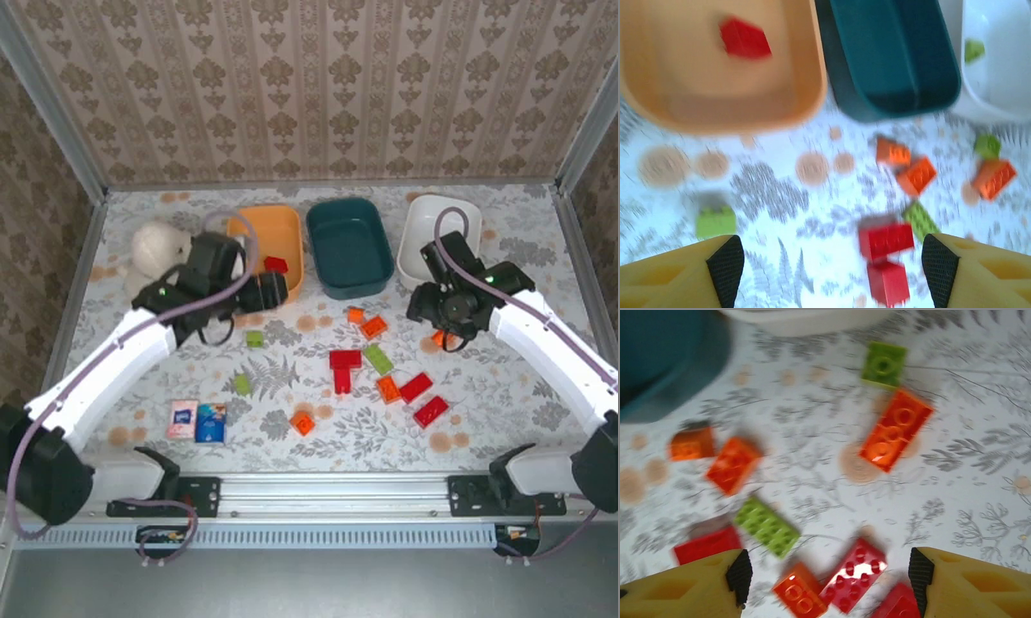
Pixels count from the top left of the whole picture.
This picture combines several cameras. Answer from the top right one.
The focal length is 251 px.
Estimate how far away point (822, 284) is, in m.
0.272
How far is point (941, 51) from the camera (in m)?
0.328
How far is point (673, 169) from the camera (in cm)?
23.3
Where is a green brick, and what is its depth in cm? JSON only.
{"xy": [974, 49], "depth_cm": 40.0}
